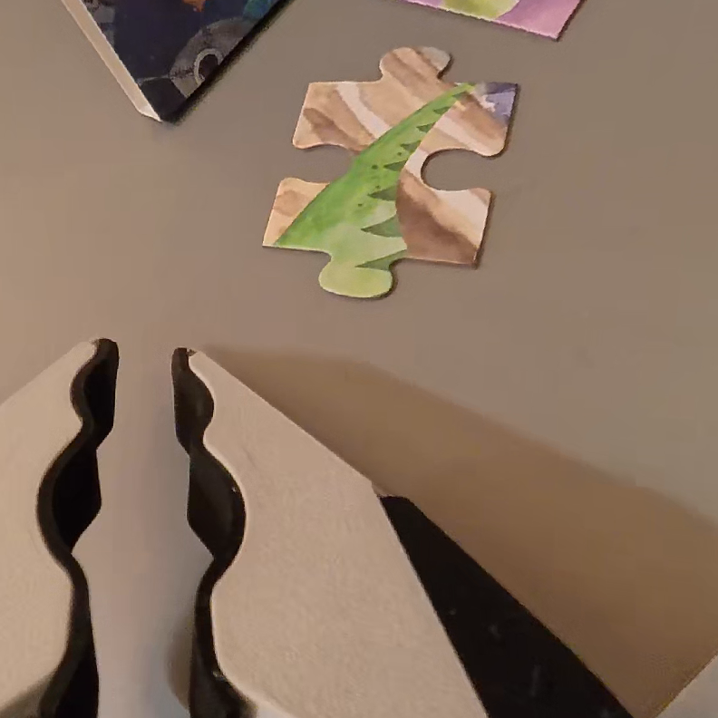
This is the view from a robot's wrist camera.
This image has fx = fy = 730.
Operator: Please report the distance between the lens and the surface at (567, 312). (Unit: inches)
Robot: That's 6.4 inches.
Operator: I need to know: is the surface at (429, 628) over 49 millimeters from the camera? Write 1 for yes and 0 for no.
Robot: 1
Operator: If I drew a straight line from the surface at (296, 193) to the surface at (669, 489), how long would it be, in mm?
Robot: Around 98 millimeters, point to point.
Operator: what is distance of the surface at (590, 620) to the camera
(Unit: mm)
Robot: Somewhere near 138 millimeters.
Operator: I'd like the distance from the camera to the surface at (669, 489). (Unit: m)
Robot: I'd say 0.146 meters.
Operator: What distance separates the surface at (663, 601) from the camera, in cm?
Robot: It's 13.9 centimeters away.
